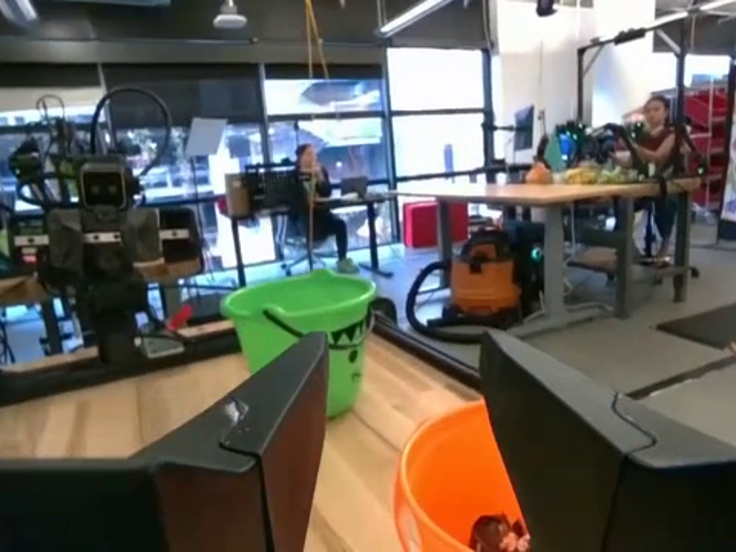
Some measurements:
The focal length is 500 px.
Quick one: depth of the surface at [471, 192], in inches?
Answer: Approx. 127.4 in.
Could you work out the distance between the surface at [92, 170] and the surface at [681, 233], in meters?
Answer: Approx. 3.856 m.
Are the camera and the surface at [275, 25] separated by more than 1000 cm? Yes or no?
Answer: No.
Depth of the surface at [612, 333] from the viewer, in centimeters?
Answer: Approx. 297.1 cm.
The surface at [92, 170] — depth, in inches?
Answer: Approx. 21.1 in.
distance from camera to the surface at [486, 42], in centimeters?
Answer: Approx. 510.4 cm.
